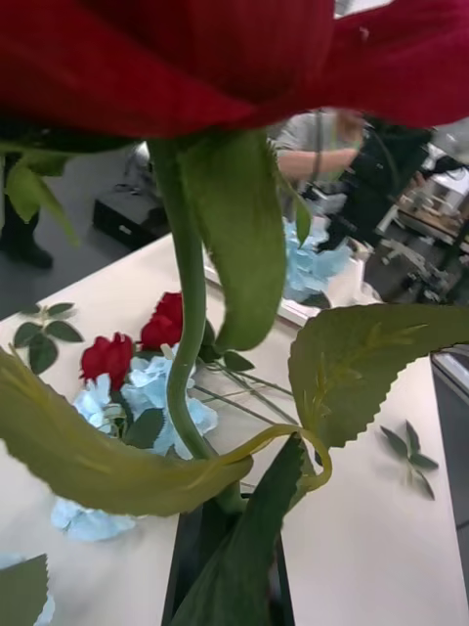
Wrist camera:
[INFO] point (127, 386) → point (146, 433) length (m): 0.107
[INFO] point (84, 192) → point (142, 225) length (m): 0.852
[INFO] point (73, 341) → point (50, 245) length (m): 1.800
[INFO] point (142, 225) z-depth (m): 2.321
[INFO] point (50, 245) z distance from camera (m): 2.148
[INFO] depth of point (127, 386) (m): 0.459
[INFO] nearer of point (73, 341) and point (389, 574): point (389, 574)
